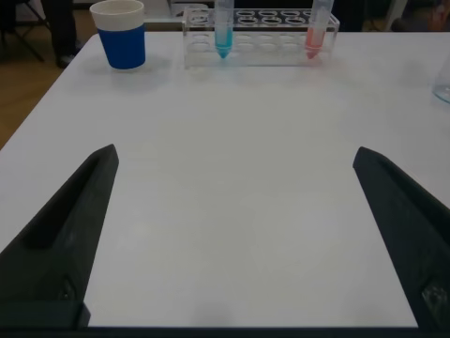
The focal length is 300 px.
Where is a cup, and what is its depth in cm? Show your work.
Location: (118, 14)
Edges: (99, 35), (143, 34)
Size in pixels = √((143 − 99)² + (35 − 34)²) = 44 px
Real size ≈ 6.3 cm
Distance = focal length × real size ÷ size in pixels = 300 × 6.3 ÷ 44 = 43.0 cm
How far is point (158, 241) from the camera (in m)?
0.25
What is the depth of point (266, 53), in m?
0.49
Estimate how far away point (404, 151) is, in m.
0.34
